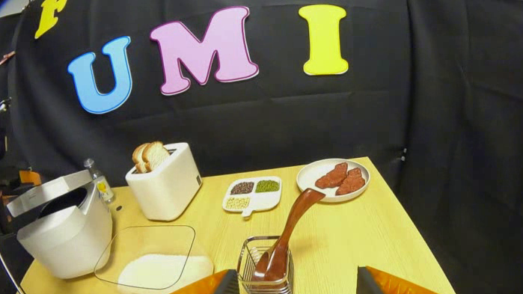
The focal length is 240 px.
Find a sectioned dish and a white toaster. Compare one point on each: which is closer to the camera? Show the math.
Sectioned dish: at (251, 194), depth ≈ 64.2 cm
White toaster: at (166, 188), depth ≈ 55.8 cm
Depths: 55.8 < 64.2
Closer: white toaster
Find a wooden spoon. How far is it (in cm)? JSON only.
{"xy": [286, 233], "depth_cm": 35.5}
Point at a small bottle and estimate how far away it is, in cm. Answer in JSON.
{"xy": [97, 179], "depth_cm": 64.0}
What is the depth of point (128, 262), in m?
0.42
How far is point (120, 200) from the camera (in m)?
0.72
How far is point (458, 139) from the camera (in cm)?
65.9
